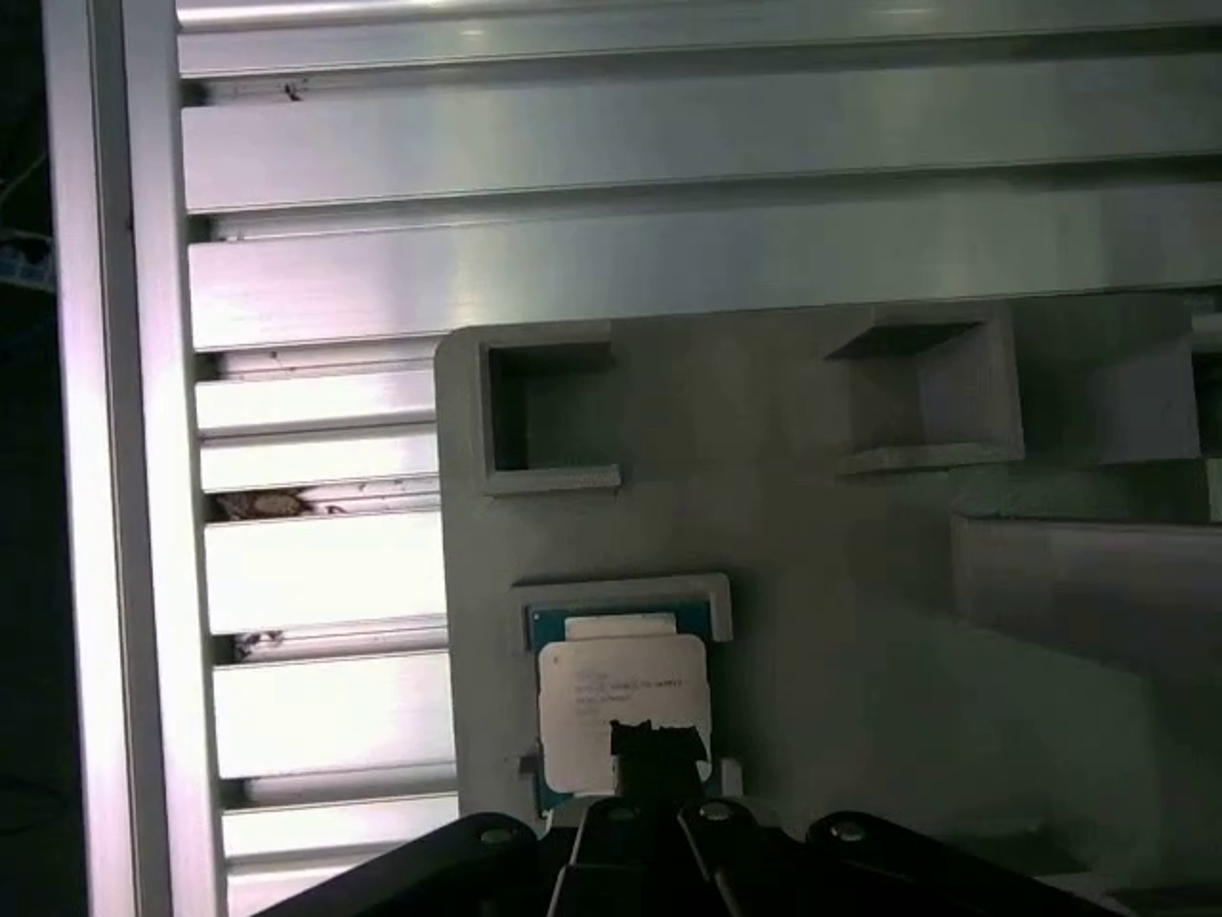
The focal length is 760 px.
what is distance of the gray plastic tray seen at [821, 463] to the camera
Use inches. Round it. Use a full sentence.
The gray plastic tray seen at [821, 463] has a depth from the camera of 8 inches.

